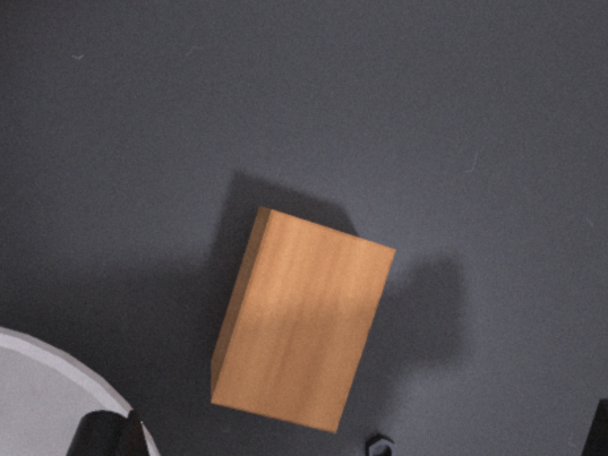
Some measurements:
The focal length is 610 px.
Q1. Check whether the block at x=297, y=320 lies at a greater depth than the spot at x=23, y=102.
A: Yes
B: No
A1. B

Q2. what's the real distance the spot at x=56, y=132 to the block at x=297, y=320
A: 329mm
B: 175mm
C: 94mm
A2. C

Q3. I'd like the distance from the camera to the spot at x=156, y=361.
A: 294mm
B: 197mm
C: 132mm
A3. B

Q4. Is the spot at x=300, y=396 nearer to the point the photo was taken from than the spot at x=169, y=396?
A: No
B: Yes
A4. B

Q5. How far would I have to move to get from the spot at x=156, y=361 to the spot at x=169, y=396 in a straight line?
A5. 12mm

